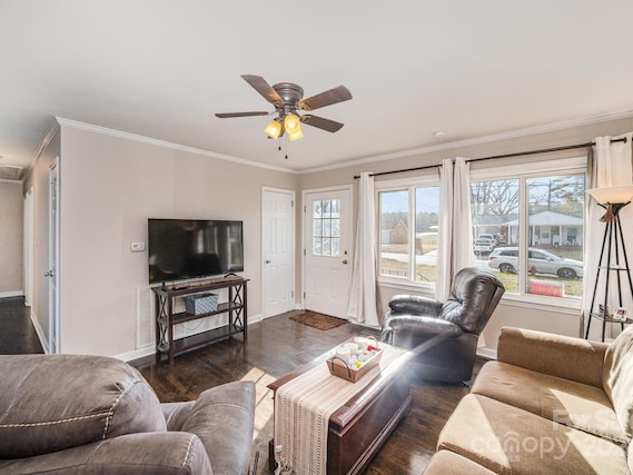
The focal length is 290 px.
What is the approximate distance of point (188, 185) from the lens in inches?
147

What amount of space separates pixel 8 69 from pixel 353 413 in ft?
10.1

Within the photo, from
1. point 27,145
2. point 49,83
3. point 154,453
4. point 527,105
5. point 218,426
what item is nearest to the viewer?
point 154,453

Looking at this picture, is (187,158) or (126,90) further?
(187,158)

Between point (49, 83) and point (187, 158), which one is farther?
point (187, 158)

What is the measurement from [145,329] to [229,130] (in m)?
2.47

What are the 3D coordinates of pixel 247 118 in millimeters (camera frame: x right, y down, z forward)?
(-662, -1134, 2768)

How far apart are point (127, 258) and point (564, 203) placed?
15.5 feet

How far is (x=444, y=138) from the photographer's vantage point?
343 cm

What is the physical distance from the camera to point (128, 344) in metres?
3.22

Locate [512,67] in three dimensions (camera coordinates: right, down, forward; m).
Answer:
(1.30, -1.13, 1.97)

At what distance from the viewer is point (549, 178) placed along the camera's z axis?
3132 millimetres

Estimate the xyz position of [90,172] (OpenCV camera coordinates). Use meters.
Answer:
(-2.30, -0.66, 2.92)

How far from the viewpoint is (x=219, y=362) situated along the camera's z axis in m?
3.16

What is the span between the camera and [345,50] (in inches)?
69.9

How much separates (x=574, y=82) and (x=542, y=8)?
1061 mm

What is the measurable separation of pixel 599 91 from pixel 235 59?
2765mm

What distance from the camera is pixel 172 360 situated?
10.2 ft

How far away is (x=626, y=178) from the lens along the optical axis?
2612 mm

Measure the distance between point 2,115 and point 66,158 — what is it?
64 centimetres

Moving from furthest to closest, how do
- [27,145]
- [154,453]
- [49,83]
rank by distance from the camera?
[27,145], [49,83], [154,453]

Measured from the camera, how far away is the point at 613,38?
1.69m

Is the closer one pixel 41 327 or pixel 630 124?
pixel 630 124
